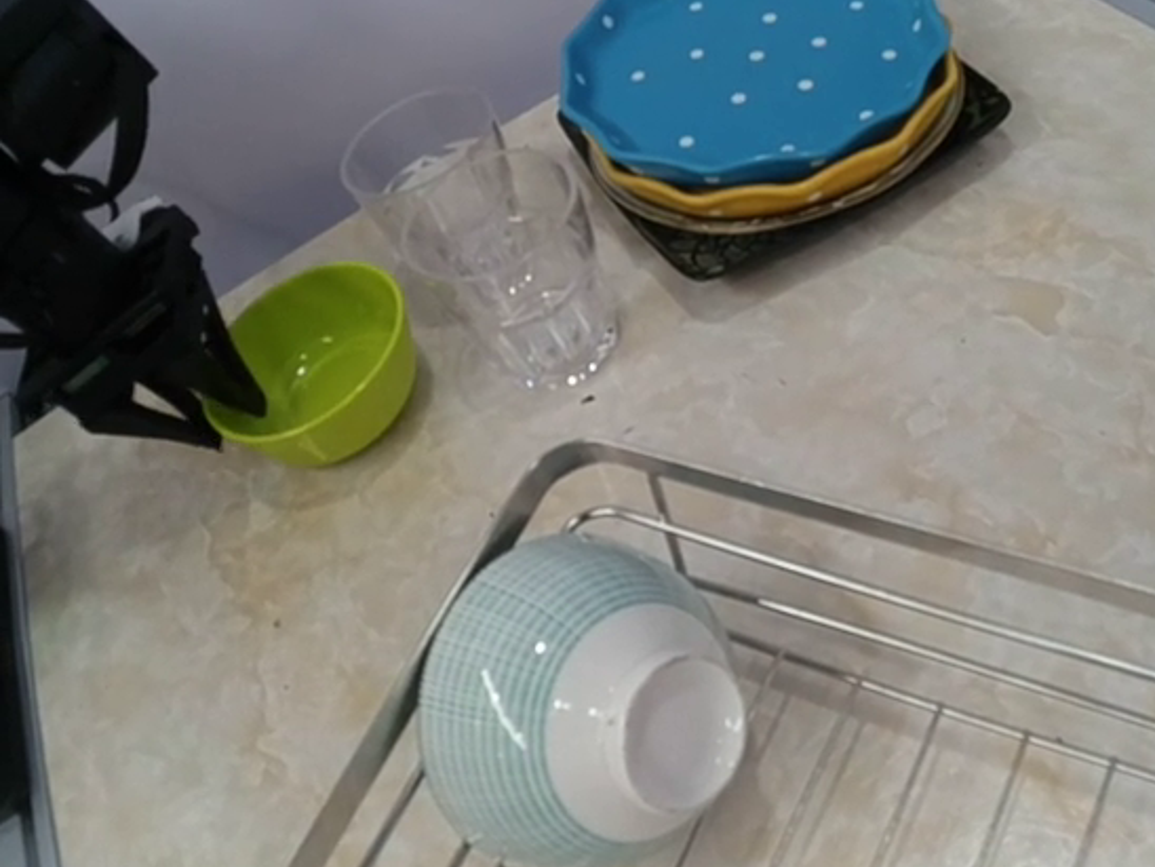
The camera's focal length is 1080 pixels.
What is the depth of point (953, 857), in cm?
34.2
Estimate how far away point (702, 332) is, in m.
0.511
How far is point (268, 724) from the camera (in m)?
0.448
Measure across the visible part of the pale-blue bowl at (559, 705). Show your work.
Physical span ≈ 10.0 cm
Opposite edges: (529, 543), (619, 859)
Span in the image = √((619 − 529)² + (859 − 543)²) = 329 px
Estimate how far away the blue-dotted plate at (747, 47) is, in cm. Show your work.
Physical span ≈ 19.4 cm
Opposite edges: (563, 70), (944, 50)
Span in the image = √((944 − 563)² + (70 − 50)²) = 382 px
Depth = focal length × physical span ÷ span in the image = 1080 × 19.4 ÷ 382 = 54.8 cm
